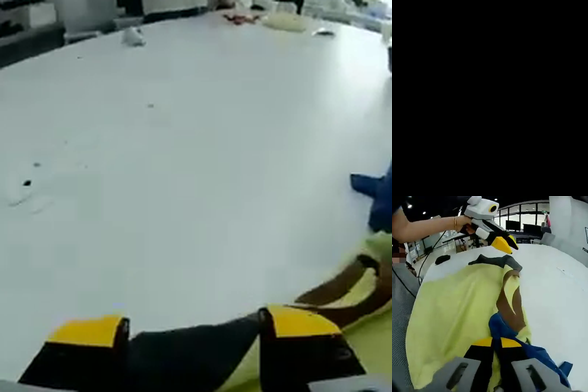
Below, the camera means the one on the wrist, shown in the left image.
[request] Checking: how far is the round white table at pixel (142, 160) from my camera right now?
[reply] Roughly 34.5 centimetres.
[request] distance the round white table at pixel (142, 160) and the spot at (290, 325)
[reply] Straight line: 28.0 centimetres.
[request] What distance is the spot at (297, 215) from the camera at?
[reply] Around 27.6 centimetres.
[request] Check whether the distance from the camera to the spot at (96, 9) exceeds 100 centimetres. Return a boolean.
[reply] True
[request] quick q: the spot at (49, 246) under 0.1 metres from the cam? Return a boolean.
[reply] False
